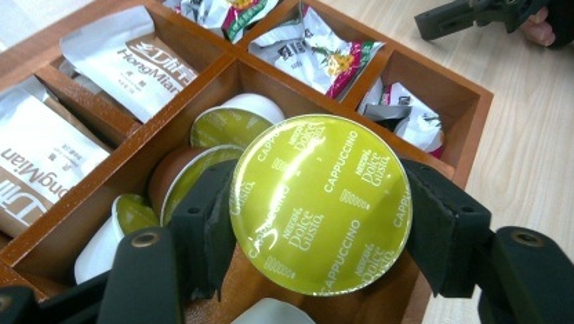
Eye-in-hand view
The distance separating the coffee capsule @ (320, 204) and the spot at (46, 207) is roughly 11.5 centimeters.
Measured from the camera, the closer of the coffee capsule @ (320, 204) and the spot at (421, 44) is the coffee capsule @ (320, 204).
The spot at (86, 94) is at a depth of 13.0 centimeters.
Out of the spot at (388, 168) and the wooden box @ (471, 128), closest to the camera is the spot at (388, 168).
